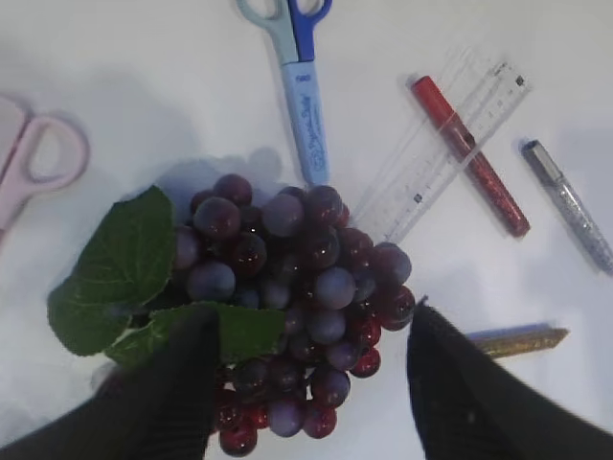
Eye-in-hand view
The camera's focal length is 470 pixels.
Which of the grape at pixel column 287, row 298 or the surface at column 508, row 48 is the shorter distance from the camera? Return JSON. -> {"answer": "grape at pixel column 287, row 298"}
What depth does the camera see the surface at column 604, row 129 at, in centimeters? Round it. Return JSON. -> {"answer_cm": 36}
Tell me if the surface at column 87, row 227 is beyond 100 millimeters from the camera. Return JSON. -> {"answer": true}
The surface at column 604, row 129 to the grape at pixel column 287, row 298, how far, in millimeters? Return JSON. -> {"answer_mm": 291}
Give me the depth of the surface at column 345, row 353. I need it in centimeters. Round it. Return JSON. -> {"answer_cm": 23}
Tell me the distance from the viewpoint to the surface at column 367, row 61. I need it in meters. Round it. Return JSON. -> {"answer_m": 0.27}
